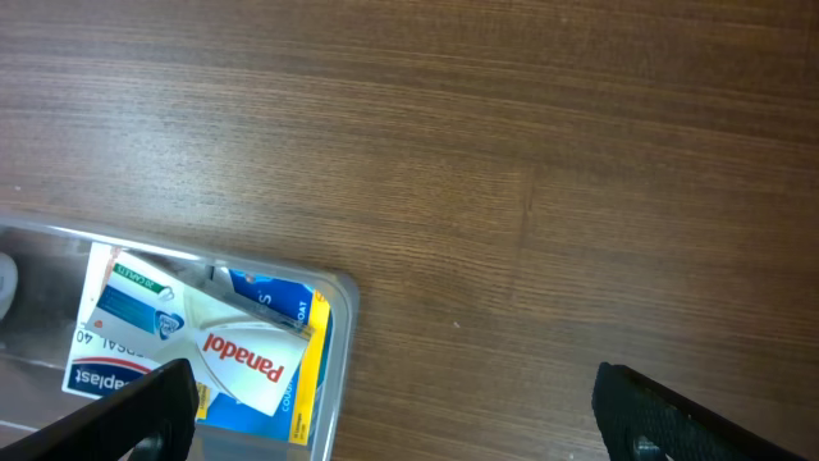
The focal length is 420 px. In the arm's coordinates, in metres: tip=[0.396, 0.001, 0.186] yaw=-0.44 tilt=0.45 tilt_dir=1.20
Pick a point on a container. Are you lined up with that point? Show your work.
Container: pixel (46, 242)
Going straight down, the gripper lands at: (416, 284)
Offset right in the picture ~ -0.283 m
Offset up in the picture ~ 0.028 m
Picture right, in the arm's axes = (cos(yaw), sin(yaw)) = (cos(-0.44), sin(-0.44)) = (0.905, -0.426)
Picture up, in the arm's axes = (-sin(yaw), cos(yaw)) = (0.426, 0.905)
Move = offset right * picture right + offset up * picture up = -0.283 * (0.905, -0.426) + 0.028 * (0.426, 0.905) = (-0.244, 0.146) m
Goal = tip + move = (0.396, 0.001) + (-0.244, 0.146) = (0.152, 0.147) m
Length of the move = sqrt((-0.244)**2 + 0.146**2) = 0.284 m
Lined up (within 0.02 m)? 0.284 >= 0.02, so no
